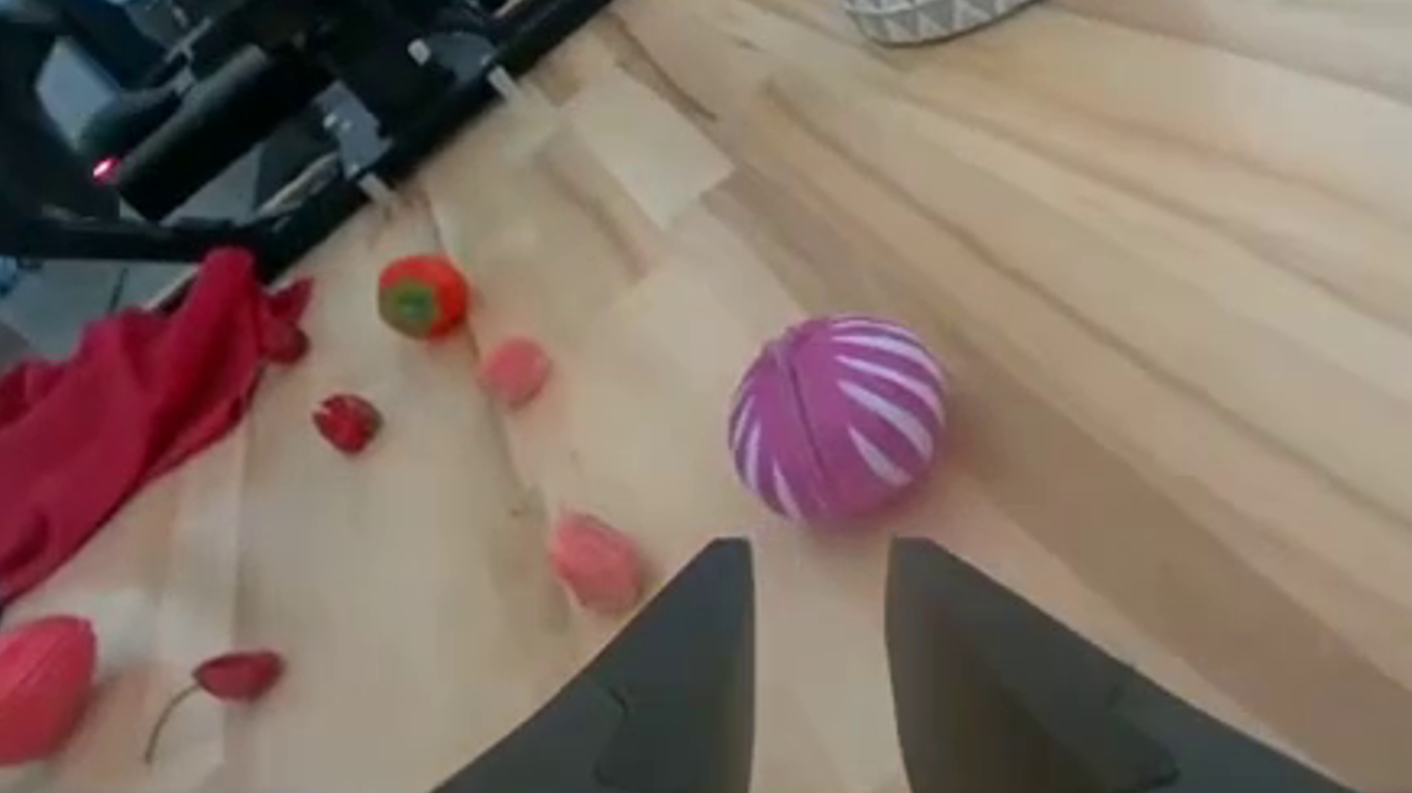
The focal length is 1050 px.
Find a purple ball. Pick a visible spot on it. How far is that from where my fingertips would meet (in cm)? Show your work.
Where the fingertips would meet: at (835, 570), depth ≈ 10.9 cm
Purple ball: at (837, 419), depth ≈ 24.5 cm
Forward = object depth - fingertip depth = 24.5 - 10.9 = 13.6 cm
Right of the fingertips ≈ 1.4 cm
Down from the fingertips ≈ -1.2 cm
Straight-line distance = sqrt(forward^2 + right^2 + down^2) = sqrt(13.6^2 + 1.4^2 + (-1.2)^2) = 13.7 cm
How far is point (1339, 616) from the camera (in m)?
0.189
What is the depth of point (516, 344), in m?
0.406
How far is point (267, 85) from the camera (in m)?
0.961
